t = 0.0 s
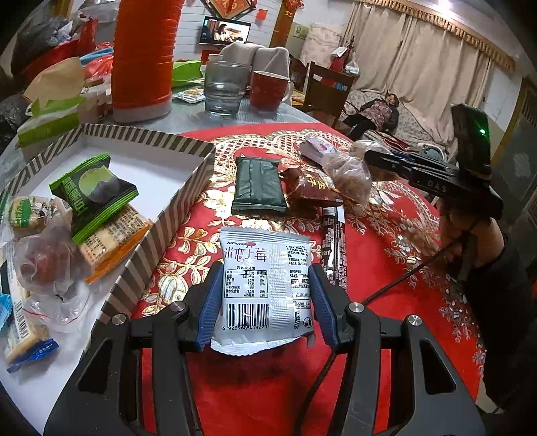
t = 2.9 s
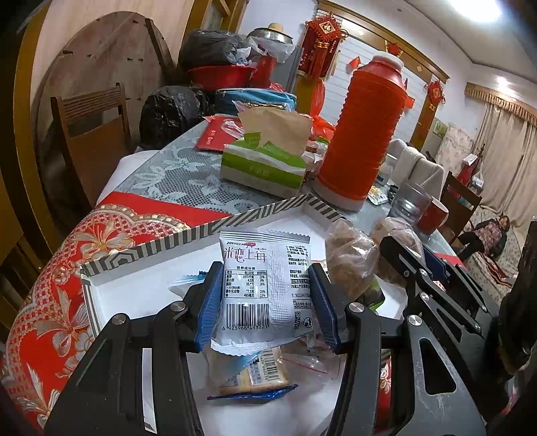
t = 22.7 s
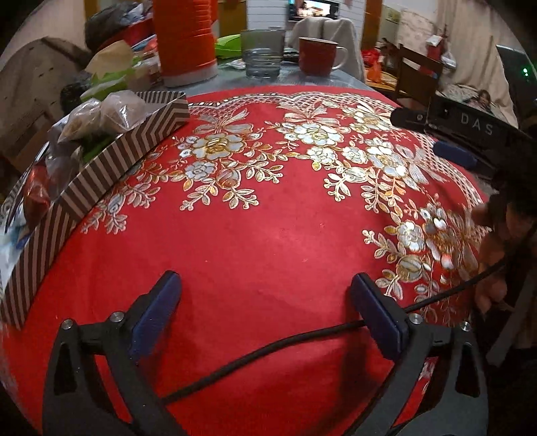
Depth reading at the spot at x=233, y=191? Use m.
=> 0.157 m
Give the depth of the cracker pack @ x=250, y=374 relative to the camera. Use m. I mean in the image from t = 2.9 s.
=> 0.121 m
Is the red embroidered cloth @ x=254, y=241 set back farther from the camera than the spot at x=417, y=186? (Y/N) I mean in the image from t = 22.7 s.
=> N
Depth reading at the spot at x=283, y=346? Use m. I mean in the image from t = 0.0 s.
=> 0.116 m
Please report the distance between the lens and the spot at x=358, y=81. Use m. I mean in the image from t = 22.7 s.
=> 0.376 m
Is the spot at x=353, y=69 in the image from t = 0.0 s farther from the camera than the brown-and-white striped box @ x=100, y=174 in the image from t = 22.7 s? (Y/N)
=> Y
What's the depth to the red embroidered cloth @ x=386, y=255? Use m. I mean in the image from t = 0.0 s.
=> 0.196 m
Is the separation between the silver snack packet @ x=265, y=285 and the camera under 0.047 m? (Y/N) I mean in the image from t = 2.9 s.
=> N
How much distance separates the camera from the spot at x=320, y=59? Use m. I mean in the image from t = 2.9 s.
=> 2.040 m
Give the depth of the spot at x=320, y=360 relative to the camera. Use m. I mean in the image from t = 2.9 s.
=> 0.152 m
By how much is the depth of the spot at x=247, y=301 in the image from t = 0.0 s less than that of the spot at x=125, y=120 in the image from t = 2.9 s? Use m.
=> 0.541 m
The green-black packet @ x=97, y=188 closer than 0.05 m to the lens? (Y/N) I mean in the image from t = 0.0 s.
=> N
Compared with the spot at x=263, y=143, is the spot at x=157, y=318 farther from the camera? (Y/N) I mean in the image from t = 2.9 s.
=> N
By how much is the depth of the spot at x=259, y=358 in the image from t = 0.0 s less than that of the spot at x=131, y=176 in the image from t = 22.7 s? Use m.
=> 0.064 m
